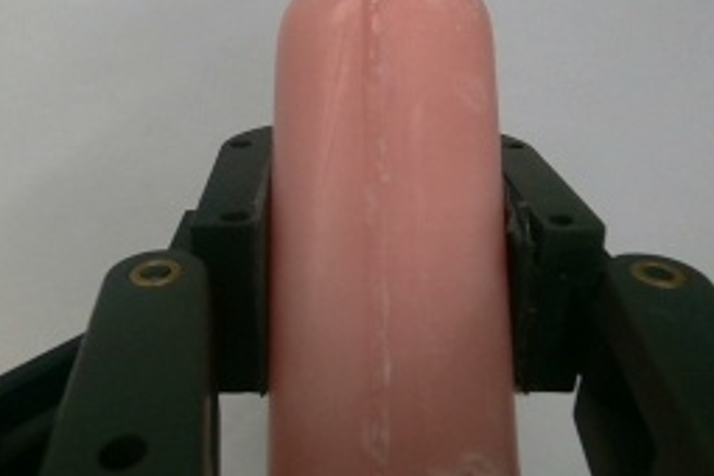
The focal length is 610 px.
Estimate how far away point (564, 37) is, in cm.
21.3
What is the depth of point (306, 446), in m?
0.075
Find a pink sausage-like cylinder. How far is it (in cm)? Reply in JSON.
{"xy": [393, 382], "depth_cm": 7.3}
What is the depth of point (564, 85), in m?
0.207
